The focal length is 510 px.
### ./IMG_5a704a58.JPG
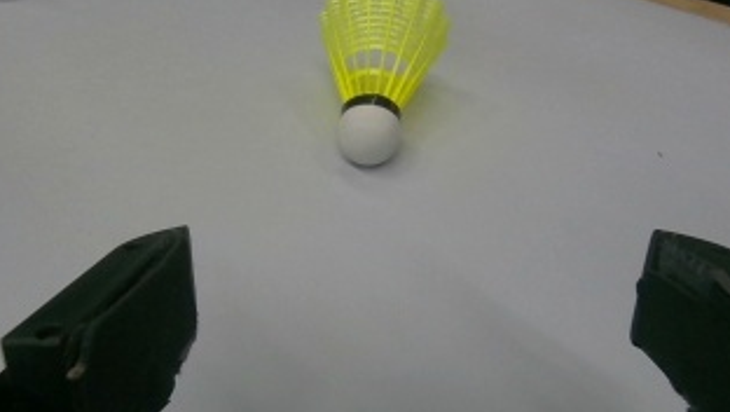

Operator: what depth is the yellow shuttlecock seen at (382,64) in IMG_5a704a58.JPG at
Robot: ~22.4 centimetres
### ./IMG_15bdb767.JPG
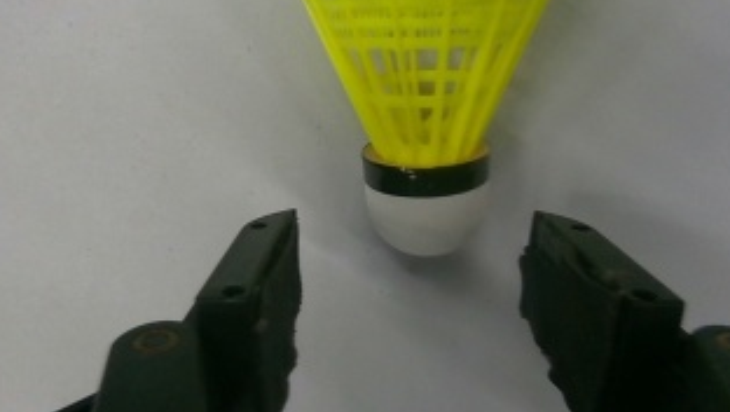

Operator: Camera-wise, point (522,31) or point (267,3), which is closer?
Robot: point (522,31)
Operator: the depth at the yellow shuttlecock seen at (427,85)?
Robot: ~8.9 centimetres
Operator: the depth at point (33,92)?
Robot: ~13.1 centimetres
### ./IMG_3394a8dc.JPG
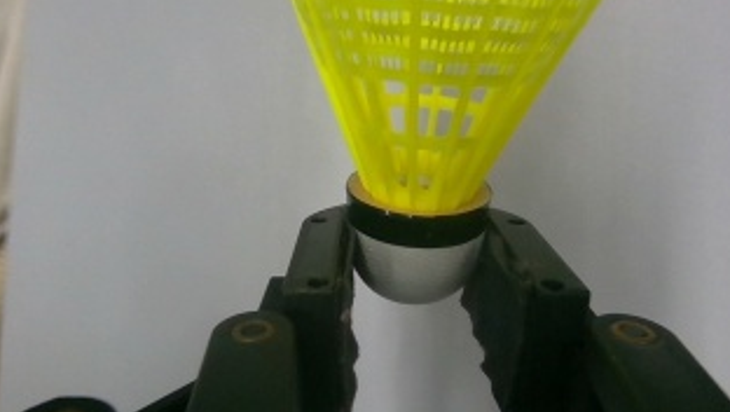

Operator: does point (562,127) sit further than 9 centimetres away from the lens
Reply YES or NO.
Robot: YES
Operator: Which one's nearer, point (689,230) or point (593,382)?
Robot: point (593,382)
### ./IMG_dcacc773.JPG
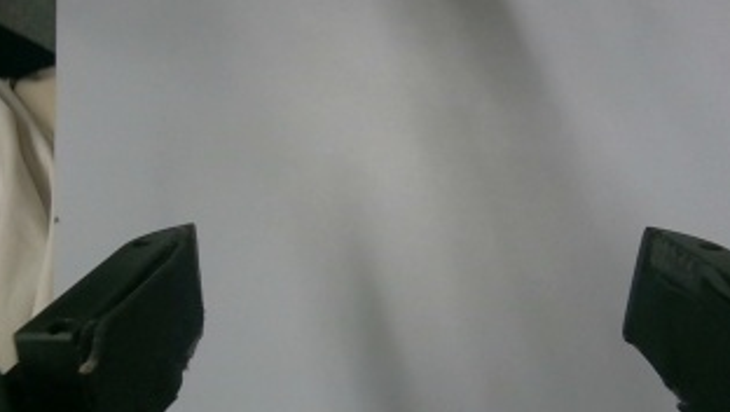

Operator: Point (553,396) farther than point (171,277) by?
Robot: ~9.9 centimetres
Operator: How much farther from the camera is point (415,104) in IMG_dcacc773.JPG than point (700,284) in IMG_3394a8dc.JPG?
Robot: 5.0 centimetres
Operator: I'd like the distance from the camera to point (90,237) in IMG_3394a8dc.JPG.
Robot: ~18.2 centimetres
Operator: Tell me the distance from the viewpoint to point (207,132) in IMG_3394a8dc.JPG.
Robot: ~18.6 centimetres
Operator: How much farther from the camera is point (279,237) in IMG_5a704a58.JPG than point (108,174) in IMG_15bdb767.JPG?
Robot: 6.2 centimetres
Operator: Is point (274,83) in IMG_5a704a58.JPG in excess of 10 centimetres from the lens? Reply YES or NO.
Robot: YES
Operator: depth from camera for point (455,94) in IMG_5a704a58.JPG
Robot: ~27.3 centimetres
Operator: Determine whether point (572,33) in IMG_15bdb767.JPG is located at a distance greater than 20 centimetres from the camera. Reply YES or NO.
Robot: NO
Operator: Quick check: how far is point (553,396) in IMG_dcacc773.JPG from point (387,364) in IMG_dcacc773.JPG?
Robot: ~6.1 centimetres
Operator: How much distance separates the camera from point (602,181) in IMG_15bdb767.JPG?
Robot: ~11.9 centimetres
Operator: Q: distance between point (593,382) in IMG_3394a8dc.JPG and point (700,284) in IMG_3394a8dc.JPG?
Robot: ~15.2 centimetres
